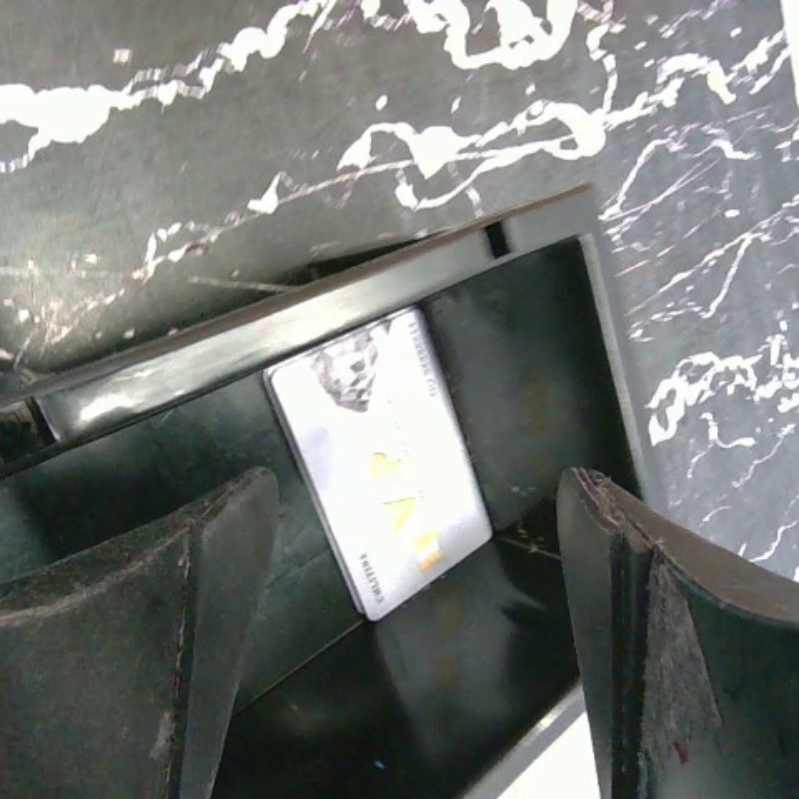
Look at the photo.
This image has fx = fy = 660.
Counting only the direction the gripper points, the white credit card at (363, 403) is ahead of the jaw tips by 4.5 cm.
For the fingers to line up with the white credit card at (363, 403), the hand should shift 1.8 cm to the left.
